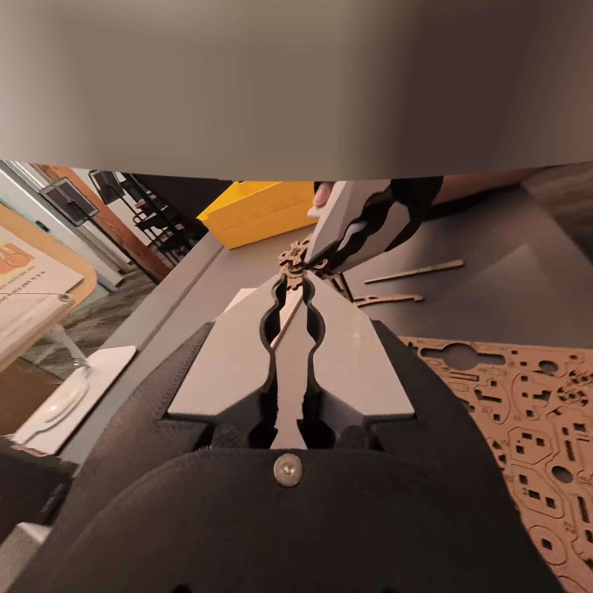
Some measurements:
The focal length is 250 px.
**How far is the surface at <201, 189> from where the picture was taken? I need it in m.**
Approx. 1.091 meters.

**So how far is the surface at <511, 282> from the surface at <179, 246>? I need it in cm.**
Approx. 254.8 centimeters.

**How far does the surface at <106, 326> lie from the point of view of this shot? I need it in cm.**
Approx. 280.5 centimeters.

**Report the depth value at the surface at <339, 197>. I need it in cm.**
Approx. 16.7 centimeters.

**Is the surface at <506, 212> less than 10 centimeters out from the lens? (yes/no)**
No.

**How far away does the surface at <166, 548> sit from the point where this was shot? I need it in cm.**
Approx. 4.1 centimeters.

